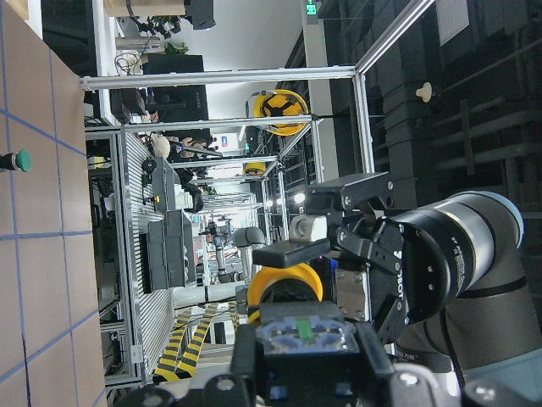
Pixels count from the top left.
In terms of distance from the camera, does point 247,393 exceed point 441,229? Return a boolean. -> False
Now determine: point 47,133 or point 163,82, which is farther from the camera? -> Point 163,82.
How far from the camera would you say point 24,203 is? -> 31.9 inches.
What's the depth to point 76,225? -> 43.3 inches.
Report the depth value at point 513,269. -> 13.8 inches.
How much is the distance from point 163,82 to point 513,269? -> 51.4 inches.
